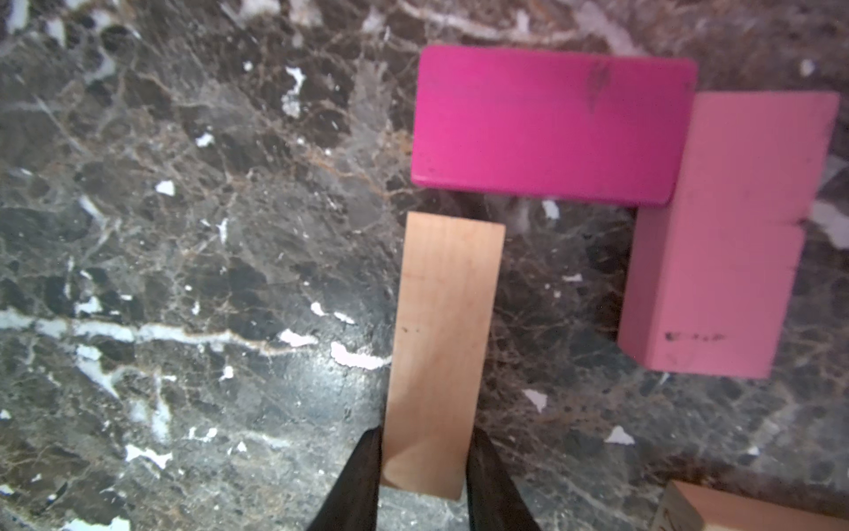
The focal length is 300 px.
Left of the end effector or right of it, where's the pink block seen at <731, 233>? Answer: right
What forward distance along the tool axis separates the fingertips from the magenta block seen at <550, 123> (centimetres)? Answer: 1.2 centimetres
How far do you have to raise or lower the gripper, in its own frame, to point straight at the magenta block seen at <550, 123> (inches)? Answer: up: 3.4 inches
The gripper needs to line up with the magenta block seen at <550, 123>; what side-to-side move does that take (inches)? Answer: right: 1.1 inches
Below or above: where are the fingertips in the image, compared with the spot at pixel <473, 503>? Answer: above
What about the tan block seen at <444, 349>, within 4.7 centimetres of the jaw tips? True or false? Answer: true
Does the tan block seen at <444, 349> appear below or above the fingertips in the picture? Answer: above
